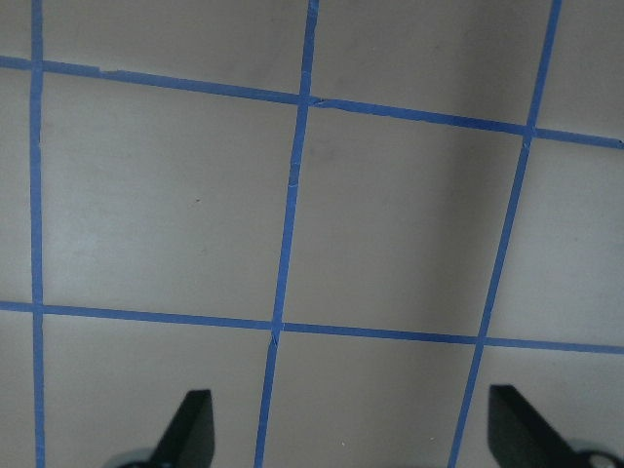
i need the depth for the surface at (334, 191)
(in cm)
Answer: Close to 46.6cm.
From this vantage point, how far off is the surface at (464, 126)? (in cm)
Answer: It's about 46.5cm away.
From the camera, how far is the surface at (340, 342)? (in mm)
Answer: That's 507mm.
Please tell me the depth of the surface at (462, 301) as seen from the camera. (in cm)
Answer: It's 51.1cm away.
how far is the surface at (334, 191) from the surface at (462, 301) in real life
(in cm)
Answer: The distance is about 19.5cm.
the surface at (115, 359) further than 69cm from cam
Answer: No.
